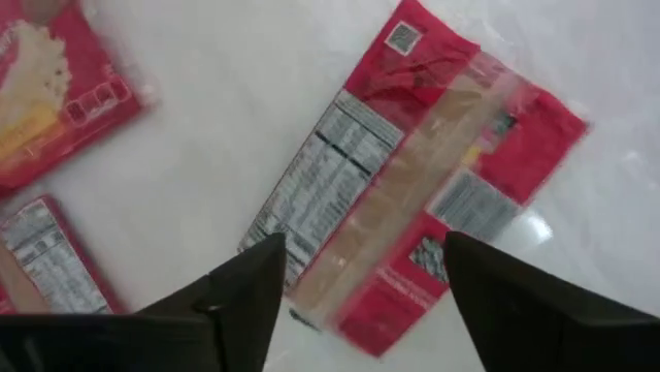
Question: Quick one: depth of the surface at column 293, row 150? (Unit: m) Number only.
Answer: 0.18

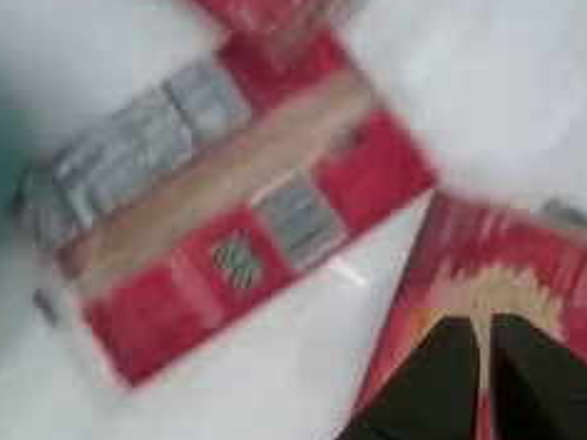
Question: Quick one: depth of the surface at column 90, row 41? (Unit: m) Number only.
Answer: 0.38

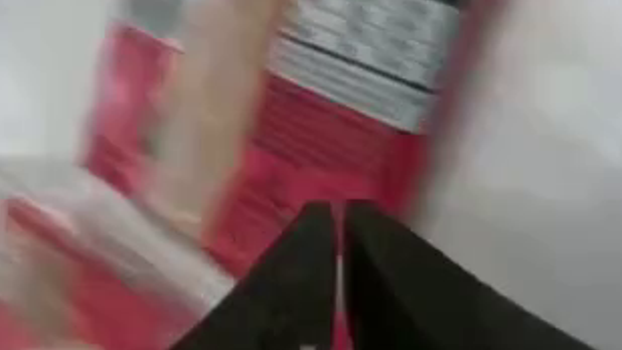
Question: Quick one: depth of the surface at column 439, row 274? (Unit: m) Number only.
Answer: 0.08

